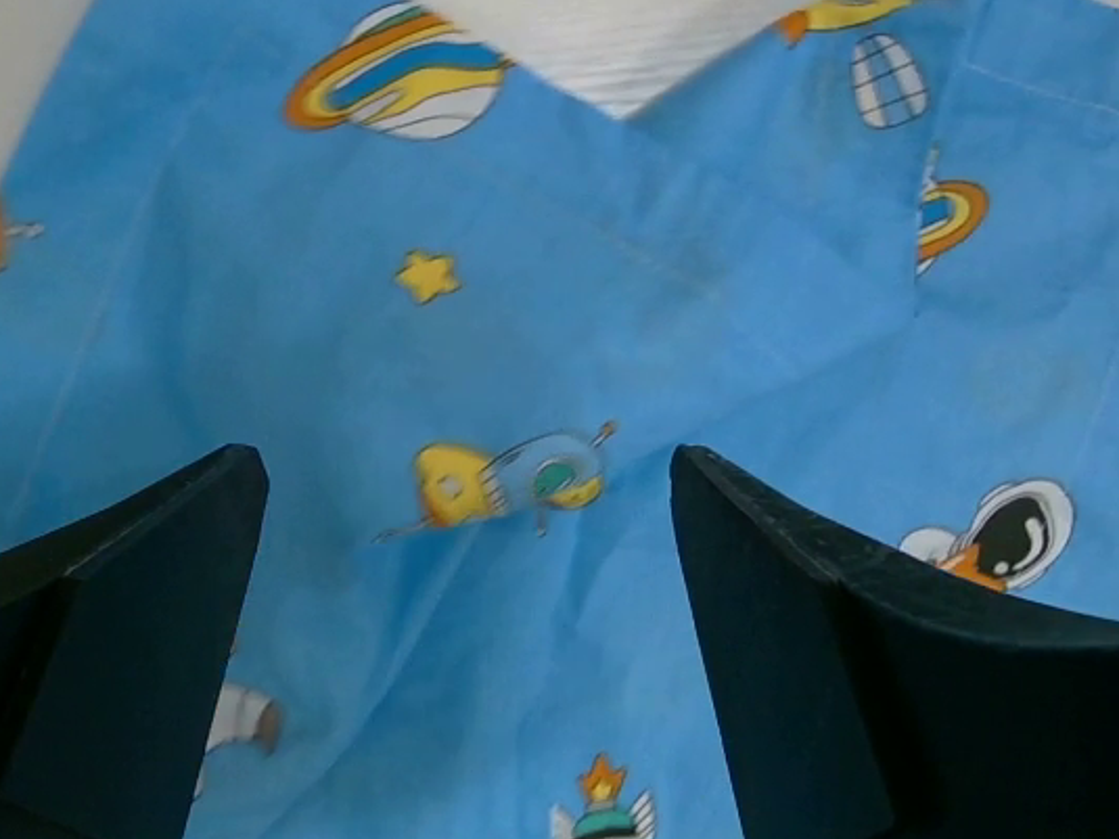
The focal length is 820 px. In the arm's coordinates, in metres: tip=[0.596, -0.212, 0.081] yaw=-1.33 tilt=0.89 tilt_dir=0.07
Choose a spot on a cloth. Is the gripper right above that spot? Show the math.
Cloth: pixel (316, 235)
Going straight down, the gripper lands at: (428, 435)
Gap right in the image ≈ -0.025 m
Gap up in the image ≈ 0.047 m
Image right, in the arm's axes = (cos(yaw), sin(yaw)) = (cos(-1.33), sin(-1.33)) = (0.238, -0.971)
Image up, in the arm's axes = (-sin(yaw), cos(yaw)) = (0.971, 0.238)
Move = gap right · image right + gap up · image up = -0.025 · (0.238, -0.971) + 0.047 · (0.971, 0.238) = (0.040, 0.035) m
Target = tip + move = (0.596, -0.212) + (0.040, 0.035) = (0.636, -0.177) m
Length of the move = √(0.040² + 0.035²) = 0.053 m
Lined up (within 0.02 m)? 0.053 ≥ 0.02, so no
